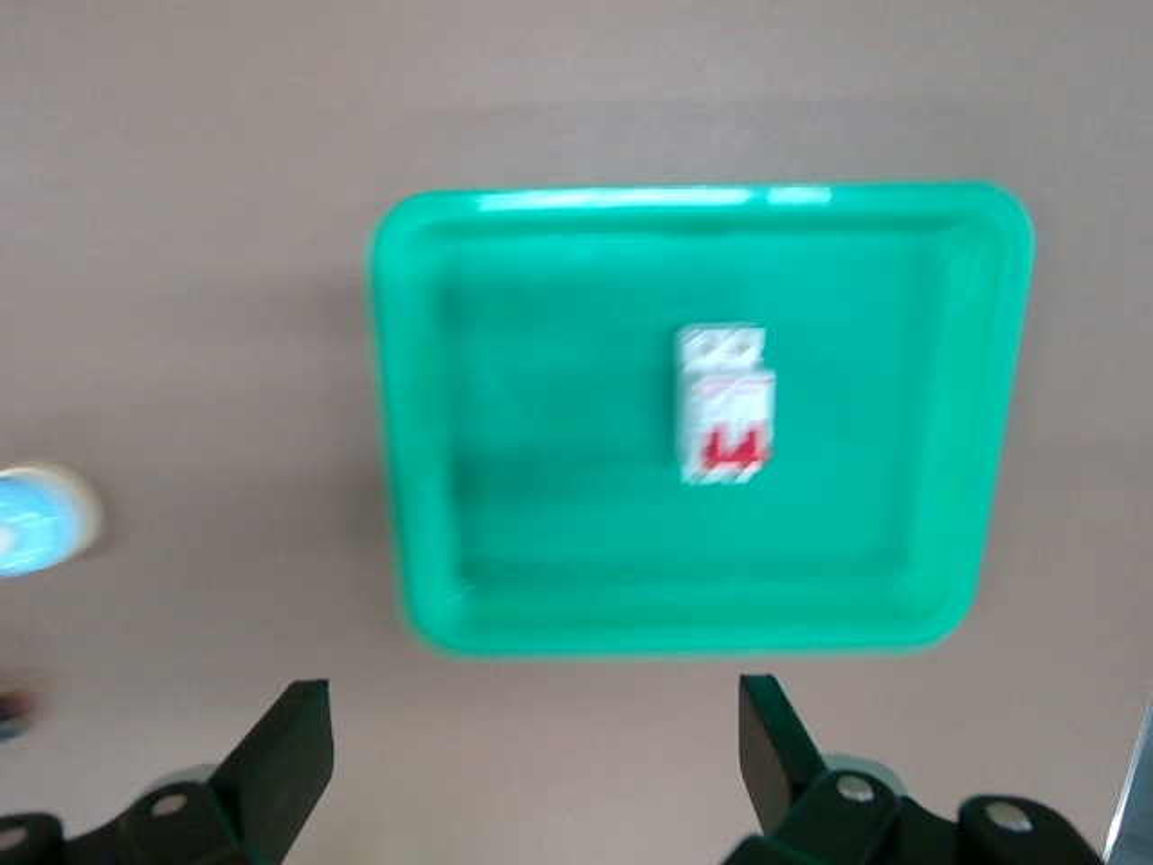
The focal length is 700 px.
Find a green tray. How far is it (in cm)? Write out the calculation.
Pixel: (530, 307)
Edge pixels: (384, 423), (1003, 416)
Apparent size = √((1003 − 384)² + (423 − 416)²) = 619 px
True size ≈ 33.6 cm
Distance from the camera = focal length × true size / apparent size = 700 × 33.6 / 619 = 38.0 cm
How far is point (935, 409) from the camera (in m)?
0.397
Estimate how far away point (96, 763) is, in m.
0.480
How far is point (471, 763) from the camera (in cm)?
47.9
